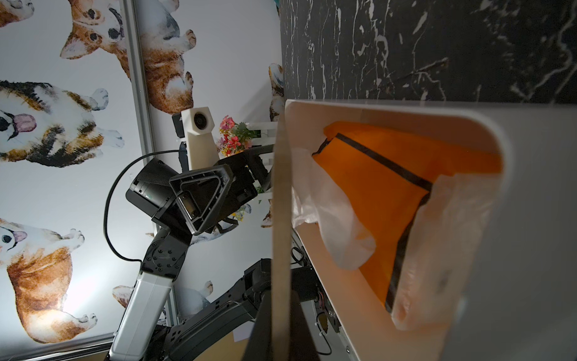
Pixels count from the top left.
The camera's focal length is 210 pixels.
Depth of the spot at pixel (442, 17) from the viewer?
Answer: Depth: 0.154 m.
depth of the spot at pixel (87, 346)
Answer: It's about 0.638 m away.
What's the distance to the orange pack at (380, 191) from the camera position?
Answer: 0.124 m from the camera.
